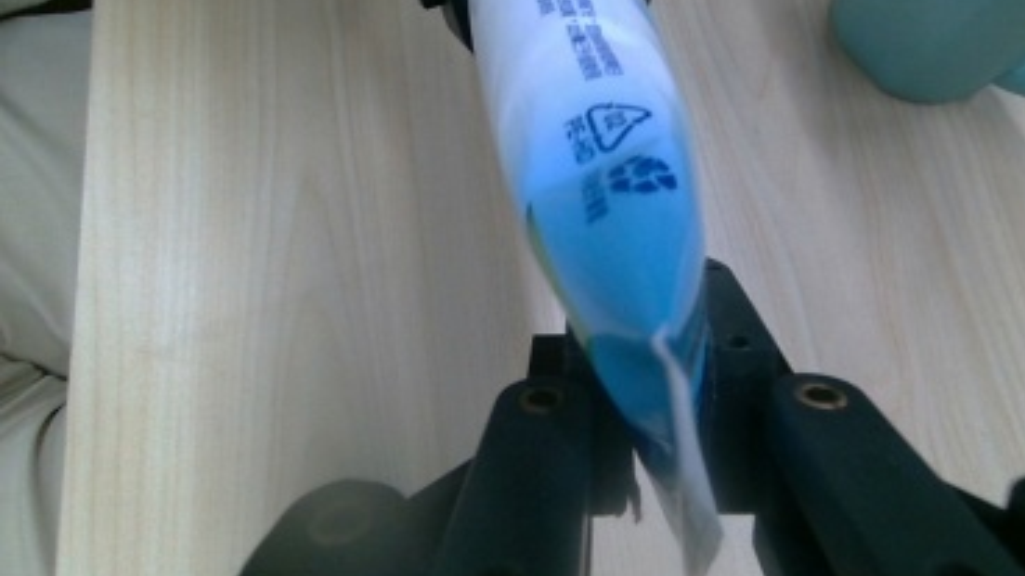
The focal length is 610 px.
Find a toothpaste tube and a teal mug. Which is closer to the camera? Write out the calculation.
Toothpaste tube: at (580, 87), depth ≈ 8.2 cm
Teal mug: at (956, 4), depth ≈ 18.7 cm
Comparison: 8.2 < 18.7
Answer: toothpaste tube
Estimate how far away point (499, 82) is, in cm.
9.1
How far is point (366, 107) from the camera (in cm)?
21.5
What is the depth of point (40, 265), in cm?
27.7
